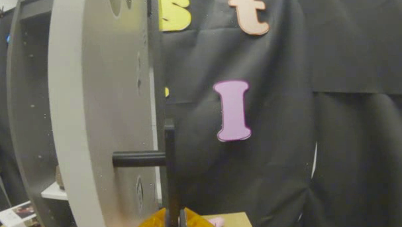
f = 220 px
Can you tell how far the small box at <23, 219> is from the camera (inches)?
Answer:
21.1 inches
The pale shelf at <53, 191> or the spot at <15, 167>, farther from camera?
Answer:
the spot at <15, 167>
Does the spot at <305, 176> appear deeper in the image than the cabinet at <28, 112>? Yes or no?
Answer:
yes
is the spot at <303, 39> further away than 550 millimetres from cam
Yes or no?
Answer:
yes
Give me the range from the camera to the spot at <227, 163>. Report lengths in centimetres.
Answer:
107.2 centimetres
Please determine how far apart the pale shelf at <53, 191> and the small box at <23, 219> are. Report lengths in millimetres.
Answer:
364 millimetres
